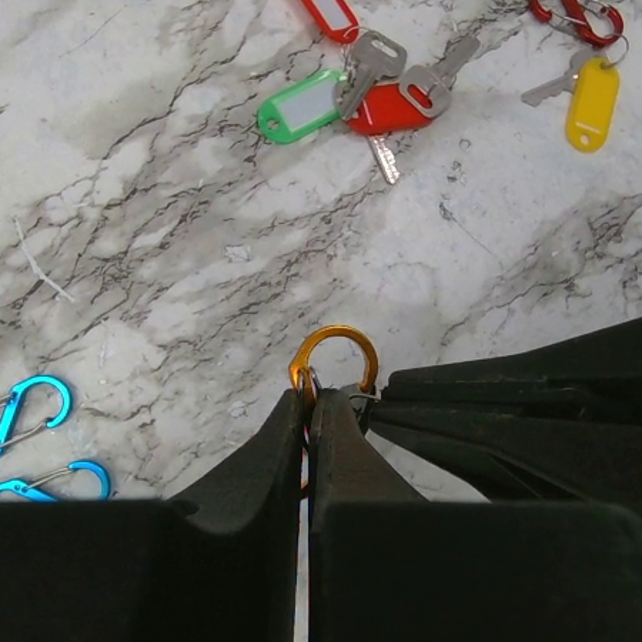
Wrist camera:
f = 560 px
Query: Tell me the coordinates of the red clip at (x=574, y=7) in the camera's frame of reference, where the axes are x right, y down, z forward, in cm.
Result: (11.8, -16.4, 28.0)
